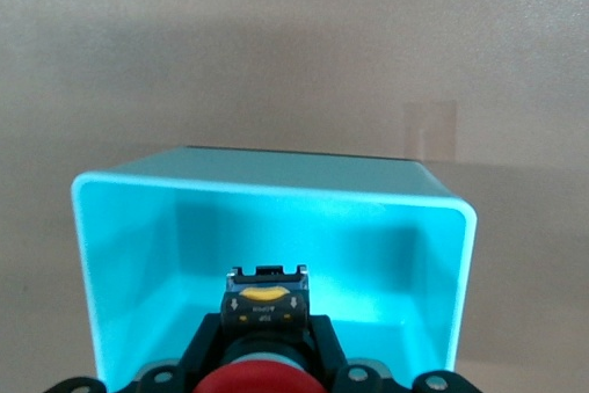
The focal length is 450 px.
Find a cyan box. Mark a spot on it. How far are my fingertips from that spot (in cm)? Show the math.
Where the fingertips would meet: pixel (268, 339), depth ≈ 16.4 cm
Cyan box: pixel (382, 237), depth ≈ 23.0 cm
Forward = object depth - fingertip depth = 23.0 - 16.4 = 6.6 cm
Right of the fingertips ≈ 5.4 cm
Down from the fingertips ≈ -2.8 cm
Total distance = √(forward² + right² + down²) = √(6.6² + 5.4² + (-2.8)²) = 9.0 cm
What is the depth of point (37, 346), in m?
0.284
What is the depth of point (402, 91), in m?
0.207
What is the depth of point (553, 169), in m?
0.208
